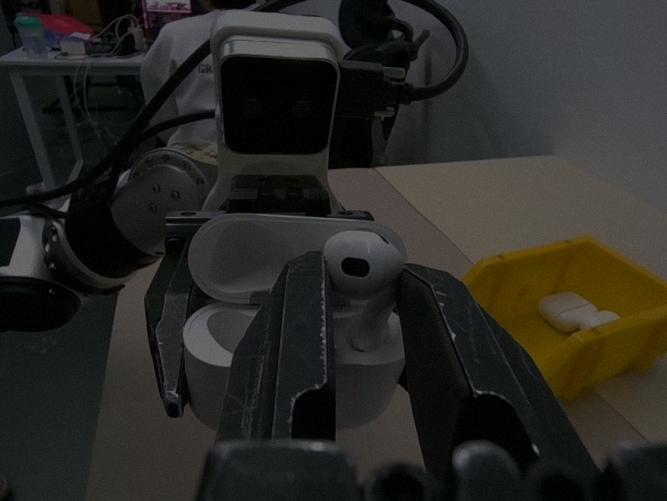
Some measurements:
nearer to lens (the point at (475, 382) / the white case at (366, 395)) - the point at (475, 382)
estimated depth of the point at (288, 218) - 4.8 inches
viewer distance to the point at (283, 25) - 5.7 inches
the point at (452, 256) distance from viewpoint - 20.8 inches
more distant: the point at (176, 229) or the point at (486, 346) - the point at (176, 229)
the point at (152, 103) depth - 8.1 inches
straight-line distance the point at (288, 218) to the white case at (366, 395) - 2.0 inches
